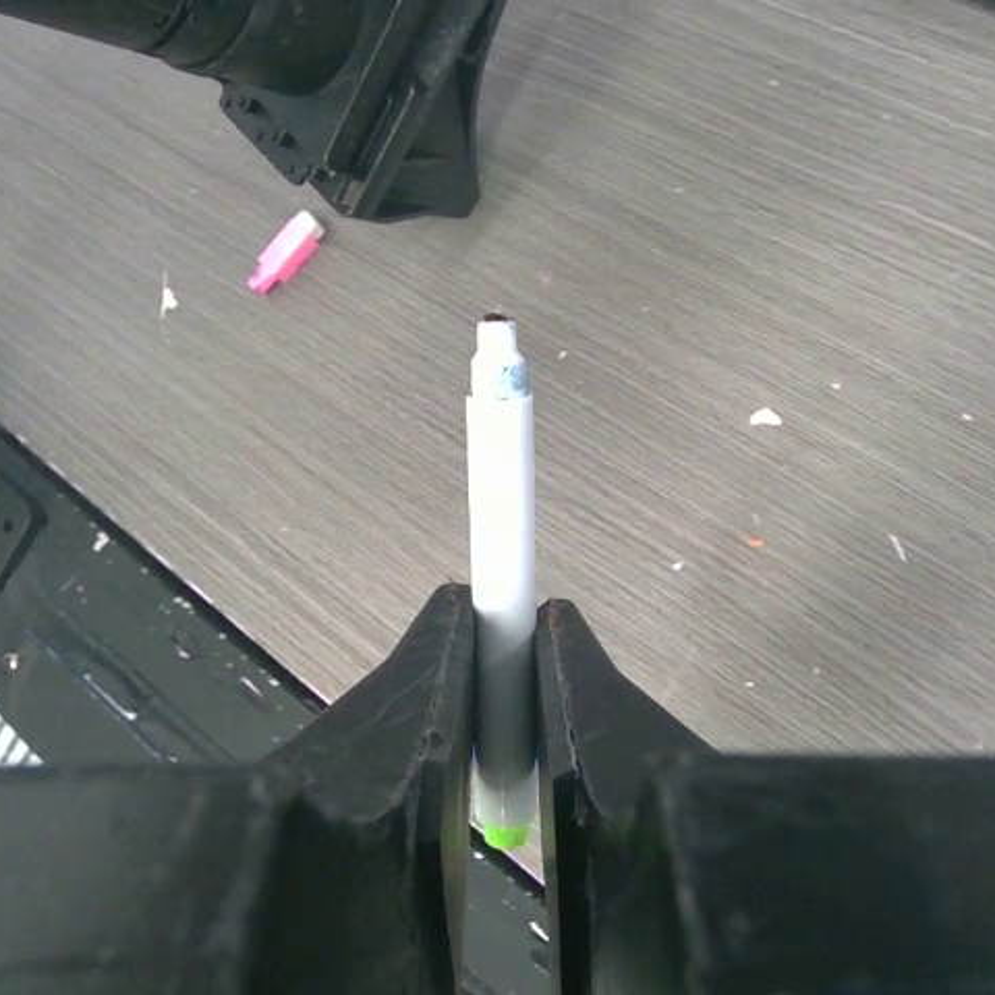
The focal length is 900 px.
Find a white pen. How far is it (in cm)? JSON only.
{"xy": [500, 405], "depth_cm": 11.9}
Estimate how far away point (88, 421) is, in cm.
42.8
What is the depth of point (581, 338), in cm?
35.5
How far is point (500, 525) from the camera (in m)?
0.123
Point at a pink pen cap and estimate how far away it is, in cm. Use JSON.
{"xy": [293, 243], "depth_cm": 39.1}
